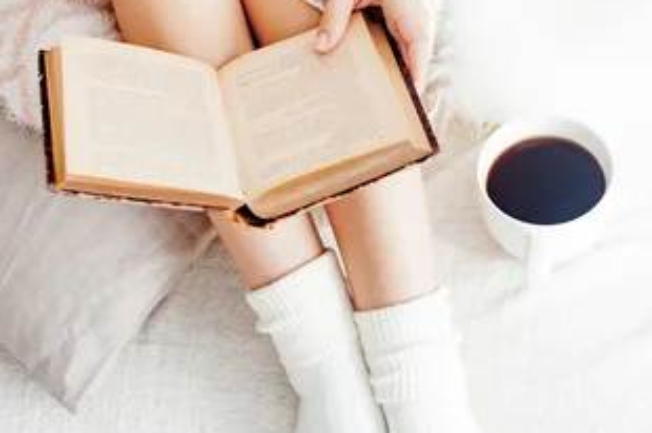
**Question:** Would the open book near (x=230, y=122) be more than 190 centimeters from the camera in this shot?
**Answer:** no

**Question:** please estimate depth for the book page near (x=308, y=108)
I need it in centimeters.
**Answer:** around 96.2 centimeters

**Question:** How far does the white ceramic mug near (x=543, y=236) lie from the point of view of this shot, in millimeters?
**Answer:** around 1062 millimeters

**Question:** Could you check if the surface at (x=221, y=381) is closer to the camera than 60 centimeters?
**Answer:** no

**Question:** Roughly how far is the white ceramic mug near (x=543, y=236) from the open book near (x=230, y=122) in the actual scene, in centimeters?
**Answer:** around 22.1 centimeters

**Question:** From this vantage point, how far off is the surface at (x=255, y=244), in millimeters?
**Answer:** around 1026 millimeters

